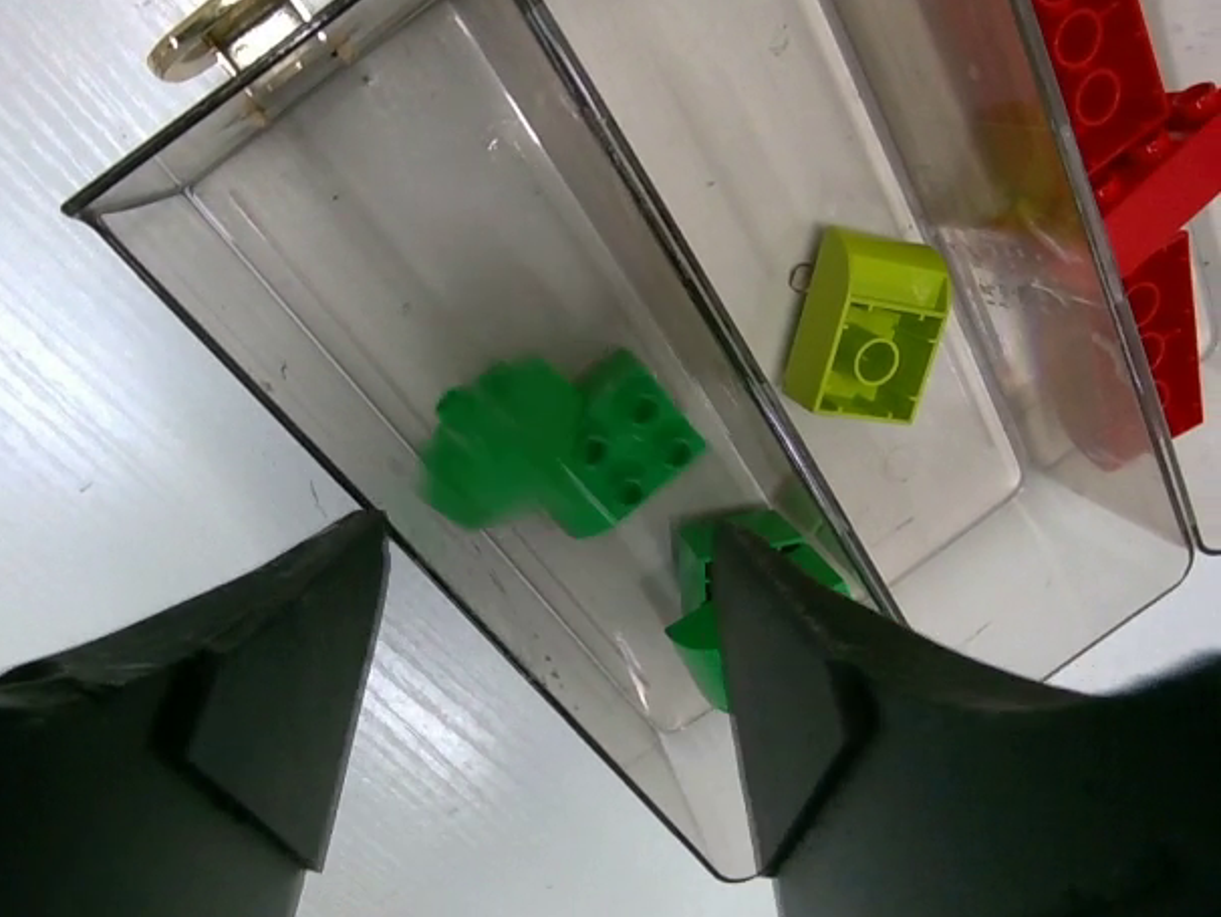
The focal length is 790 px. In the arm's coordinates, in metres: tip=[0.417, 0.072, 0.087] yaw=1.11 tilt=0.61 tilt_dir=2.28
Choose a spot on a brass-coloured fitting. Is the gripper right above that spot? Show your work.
Brass-coloured fitting: at (236, 5)
Going straight down, the gripper lands at: (497, 445)
Offset right in the image ≈ -0.048 m
Offset up in the image ≈ 0.091 m
Image right, in the arm's axes = (cos(yaw), sin(yaw)) = (cos(1.11), sin(1.11)) = (0.445, 0.896)
Image up, in the arm's axes = (-sin(yaw), cos(yaw)) = (-0.896, 0.445)
Move = offset right × image right + offset up × image up = -0.048 × (0.445, 0.896) + 0.091 × (-0.896, 0.445) = (-0.103, -0.003) m
New position = tip + move = (0.417, 0.072) + (-0.103, -0.003) = (0.314, 0.069) m
Length of the move = √((-0.103)² + (-0.003)²) = 0.103 m
Lined up (within 0.02 m)? 0.103 ≥ 0.02, so no
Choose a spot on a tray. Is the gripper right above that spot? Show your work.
Tray: at (277, 180)
Going straight down, the gripper lands at: (497, 445)
Offset right in the image ≈ -0.048 m
Offset up in the image ≈ 0.063 m
Image right, in the arm's axes = (cos(yaw), sin(yaw)) = (cos(1.11), sin(1.11)) = (0.445, 0.896)
Image up, in the arm's axes = (-sin(yaw), cos(yaw)) = (-0.896, 0.445)
Move = offset right × image right + offset up × image up = -0.048 × (0.445, 0.896) + 0.063 × (-0.896, 0.445) = (-0.078, -0.015) m
New position = tip + move = (0.417, 0.072) + (-0.078, -0.015) = (0.339, 0.057) m
Length of the move = √((-0.078)² + (-0.015)²) = 0.079 m
Lined up (within 0.02 m)? 0.079 ≥ 0.02, so no
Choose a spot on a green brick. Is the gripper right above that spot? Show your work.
Green brick: at (607, 450)
Going straight down, the gripper lands at: (497, 445)
Offset right in the image ≈ 0.026 m
Offset up in the image ≈ -0.001 m
Image right, in the arm's axes = (cos(yaw), sin(yaw)) = (cos(1.11), sin(1.11)) = (0.445, 0.896)
Image up, in the arm's axes = (-sin(yaw), cos(yaw)) = (-0.896, 0.445)
Move = offset right × image right + offset up × image up = 0.026 × (0.445, 0.896) + (-0.001) × (-0.896, 0.445) = (0.012, 0.023) m
New position = tip + move = (0.417, 0.072) + (0.012, 0.023) = (0.429, 0.095) m
Length of the move = √(0.012² + 0.023²) = 0.026 m
Lined up (within 0.02 m)? 0.026 ≥ 0.02, so no
